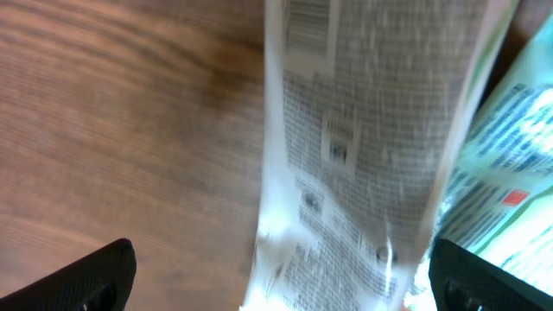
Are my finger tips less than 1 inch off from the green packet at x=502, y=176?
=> No
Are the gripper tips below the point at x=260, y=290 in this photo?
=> No
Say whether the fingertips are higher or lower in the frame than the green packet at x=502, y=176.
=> Lower
